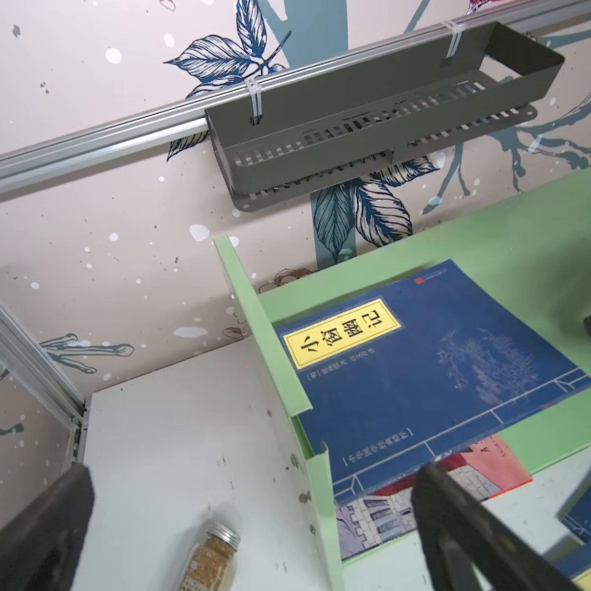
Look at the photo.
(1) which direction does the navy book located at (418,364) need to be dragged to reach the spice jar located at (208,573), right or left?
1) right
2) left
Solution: 2
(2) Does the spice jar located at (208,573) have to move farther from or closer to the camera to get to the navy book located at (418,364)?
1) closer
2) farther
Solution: 1
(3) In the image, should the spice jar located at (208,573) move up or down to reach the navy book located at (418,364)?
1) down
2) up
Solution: 2
